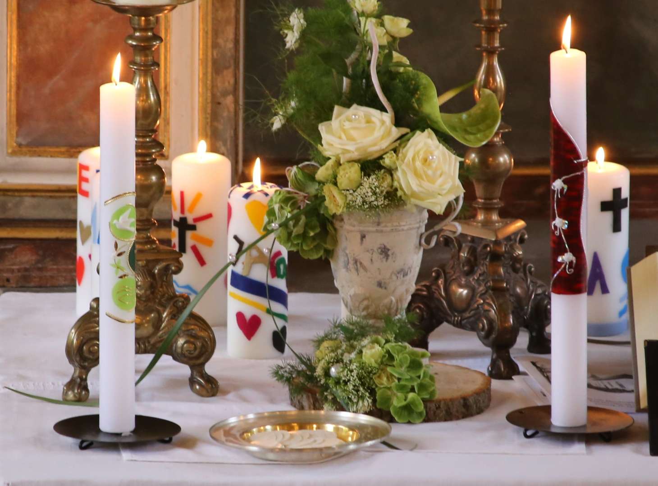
camera proximity the candle with colorful stripes @ [254, 276] vs the lit candle @ [567, 236]: the lit candle
larger item between the candle with green circle emblem @ [117, 258] and the candle with black cross @ [606, 247]: the candle with green circle emblem
the candle with green circle emblem @ [117, 258] range from camera: 1.6 m
larger by longest dimension, the candle with yellow sunburst design @ [201, 227] vs the lit candle @ [567, 236]: the lit candle
